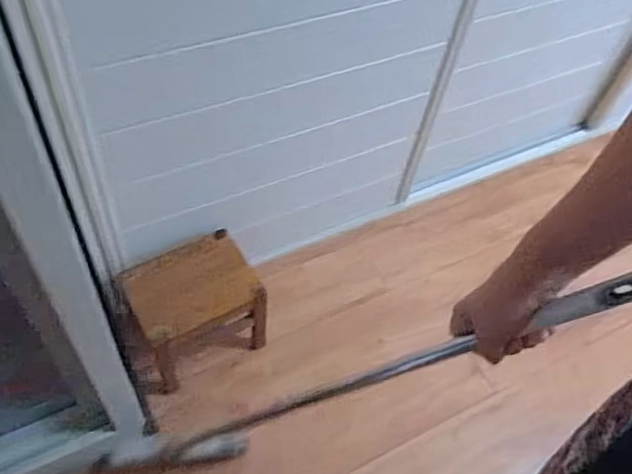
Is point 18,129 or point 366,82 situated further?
point 366,82

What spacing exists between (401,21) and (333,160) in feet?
1.15

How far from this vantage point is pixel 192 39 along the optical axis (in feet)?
2.89

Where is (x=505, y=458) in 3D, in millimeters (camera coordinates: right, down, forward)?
(407, 478, 1243)

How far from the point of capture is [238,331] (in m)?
1.26

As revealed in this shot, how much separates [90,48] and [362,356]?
0.89m

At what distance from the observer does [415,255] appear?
1511mm

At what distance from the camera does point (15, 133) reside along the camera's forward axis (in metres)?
0.85

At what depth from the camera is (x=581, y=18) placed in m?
1.44

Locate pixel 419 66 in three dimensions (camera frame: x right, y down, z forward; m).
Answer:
(0.217, -0.359, 1.207)

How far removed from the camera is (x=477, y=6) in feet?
3.84

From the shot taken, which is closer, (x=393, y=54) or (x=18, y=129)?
(x=18, y=129)

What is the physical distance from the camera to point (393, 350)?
135.8 cm

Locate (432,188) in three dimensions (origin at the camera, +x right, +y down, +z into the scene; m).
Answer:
(0.336, -0.140, 1.654)

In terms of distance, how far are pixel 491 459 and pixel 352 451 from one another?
0.30 m

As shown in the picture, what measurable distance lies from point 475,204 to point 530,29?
505mm

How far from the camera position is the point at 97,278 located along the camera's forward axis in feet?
3.68

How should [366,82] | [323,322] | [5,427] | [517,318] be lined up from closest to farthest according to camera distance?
[517,318], [5,427], [366,82], [323,322]

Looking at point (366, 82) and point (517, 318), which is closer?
point (517, 318)

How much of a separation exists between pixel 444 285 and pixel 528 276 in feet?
3.24

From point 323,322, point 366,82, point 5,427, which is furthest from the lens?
point 323,322

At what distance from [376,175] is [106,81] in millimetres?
746

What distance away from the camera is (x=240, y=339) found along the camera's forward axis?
130.7cm
